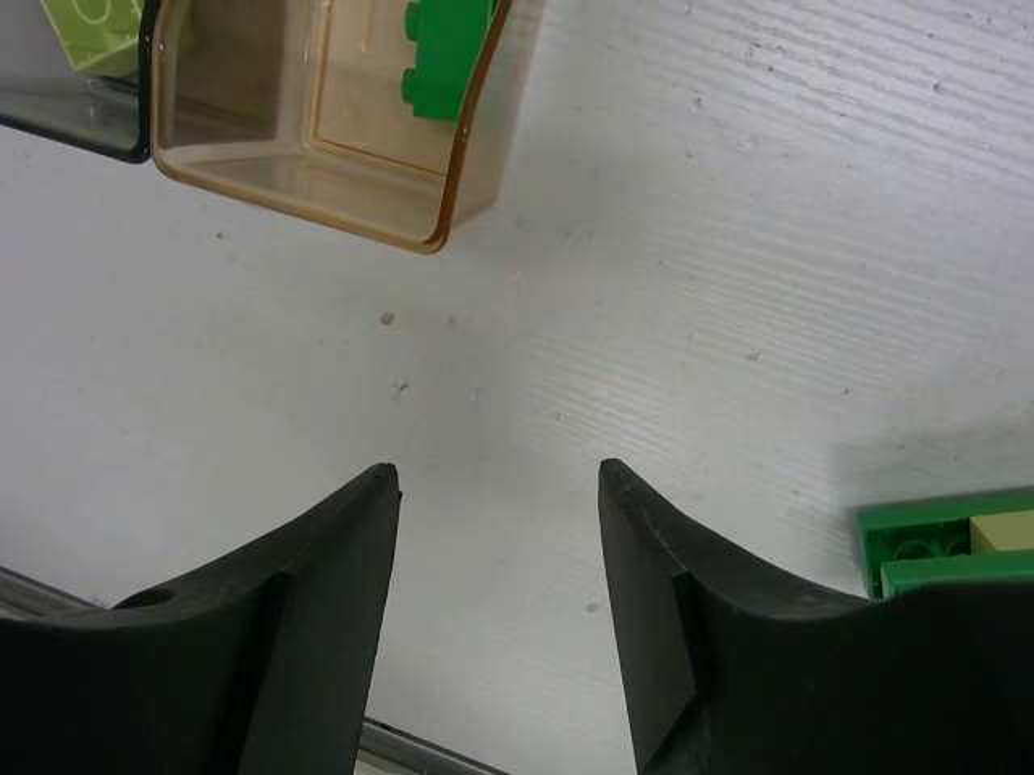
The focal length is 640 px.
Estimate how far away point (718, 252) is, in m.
0.20
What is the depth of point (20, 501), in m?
0.31
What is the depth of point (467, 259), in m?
0.22
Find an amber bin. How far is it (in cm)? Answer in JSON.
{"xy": [281, 113], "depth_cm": 21.4}
